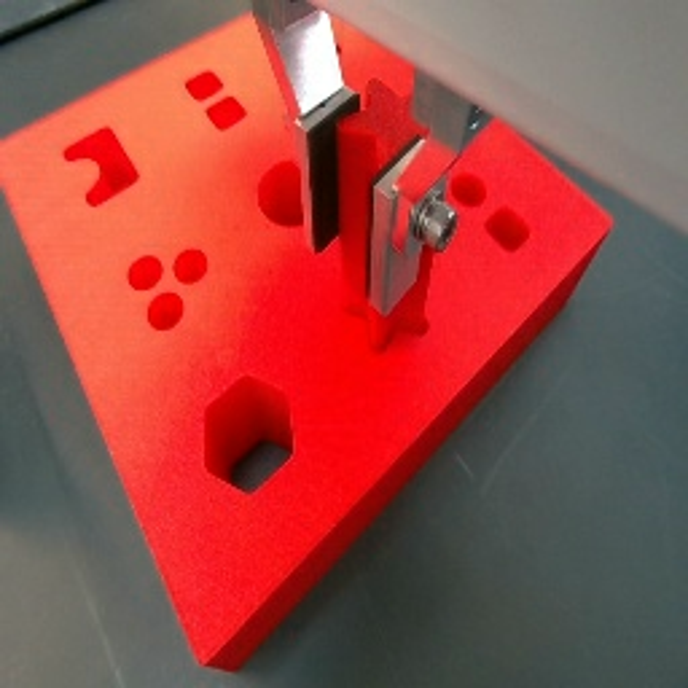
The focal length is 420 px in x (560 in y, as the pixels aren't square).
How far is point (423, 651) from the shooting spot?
0.169m

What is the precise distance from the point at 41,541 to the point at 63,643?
36 millimetres

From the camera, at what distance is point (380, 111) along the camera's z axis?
132 millimetres

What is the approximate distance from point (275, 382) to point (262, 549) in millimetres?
47

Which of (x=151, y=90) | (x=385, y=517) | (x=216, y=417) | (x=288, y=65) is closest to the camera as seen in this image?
(x=288, y=65)

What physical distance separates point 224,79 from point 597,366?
240 mm

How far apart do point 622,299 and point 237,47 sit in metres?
0.255

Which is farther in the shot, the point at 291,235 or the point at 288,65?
the point at 291,235

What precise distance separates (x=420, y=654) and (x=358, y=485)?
66 millimetres

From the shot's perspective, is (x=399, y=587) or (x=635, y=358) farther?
(x=635, y=358)

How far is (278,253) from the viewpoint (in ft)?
0.619

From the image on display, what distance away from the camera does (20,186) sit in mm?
204

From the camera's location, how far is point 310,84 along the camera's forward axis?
0.124 meters

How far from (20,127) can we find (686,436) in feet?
1.438

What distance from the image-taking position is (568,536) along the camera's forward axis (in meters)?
0.187

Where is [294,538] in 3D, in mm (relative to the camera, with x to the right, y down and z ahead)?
(-14, 49, 140)

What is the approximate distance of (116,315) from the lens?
0.174m

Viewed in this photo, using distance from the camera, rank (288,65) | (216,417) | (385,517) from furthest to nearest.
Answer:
(385,517)
(216,417)
(288,65)

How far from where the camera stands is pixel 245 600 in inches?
5.19

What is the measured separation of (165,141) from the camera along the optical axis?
0.219m

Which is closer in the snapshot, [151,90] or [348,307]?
[348,307]

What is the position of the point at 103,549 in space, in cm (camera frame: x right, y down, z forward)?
(-10.3, 6.9, 18.4)

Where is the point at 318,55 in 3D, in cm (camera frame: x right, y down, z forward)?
(-0.5, -6.3, 12.2)
